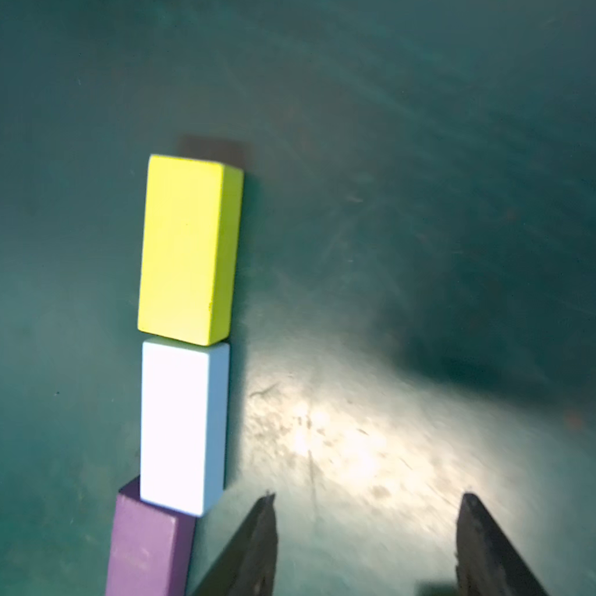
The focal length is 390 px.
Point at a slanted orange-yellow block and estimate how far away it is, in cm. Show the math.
Pixel: (192, 200)
Edges: (142, 247), (235, 255)
Apparent span = sqrt((235 - 142)^2 + (255 - 247)^2) = 93 px
Physical span ≈ 3.2 cm
Distance = focal length * physical span / apparent span = 390 * 3.2 / 93 = 13.4 cm
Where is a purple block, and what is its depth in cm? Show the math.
Pixel: (154, 532)
Edges: (109, 558), (187, 570)
Apparent span = sqrt((187 - 109)^2 + (570 - 558)^2) = 79 px
Physical span ≈ 3.1 cm
Distance = focal length * physical span / apparent span = 390 * 3.1 / 79 = 15.3 cm
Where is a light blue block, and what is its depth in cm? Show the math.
Pixel: (185, 372)
Edges: (182, 512), (186, 343)
Apparent span = sqrt((186 - 182)^2 + (512 - 343)^2) = 169 px
Physical span ≈ 6.2 cm
Distance = focal length * physical span / apparent span = 390 * 6.2 / 169 = 14.3 cm
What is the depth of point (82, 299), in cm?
16.5
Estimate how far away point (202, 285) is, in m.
0.14
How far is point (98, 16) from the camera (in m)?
0.15
